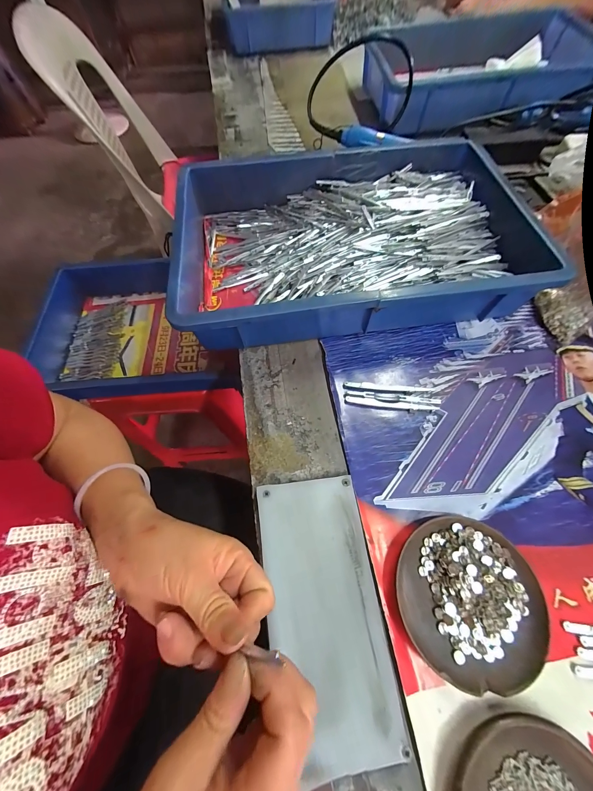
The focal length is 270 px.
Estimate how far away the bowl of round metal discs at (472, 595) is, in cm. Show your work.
Edges: (474, 519), (474, 696)
True size ≈ 14.8 cm
Size in pixels = 696 - 519 = 177 px
Depth = focal length · true size / size in pixels = 270 · 14.8 / 177 = 22.6 cm
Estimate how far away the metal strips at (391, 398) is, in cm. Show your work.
Edges: (343, 393), (441, 401)
True size ≈ 11.2 cm
Size in pixels = √((441 - 343)² + (401 - 393)²) = 98 px
Depth = focal length · true size / size in pixels = 270 · 11.2 / 98 = 30.9 cm
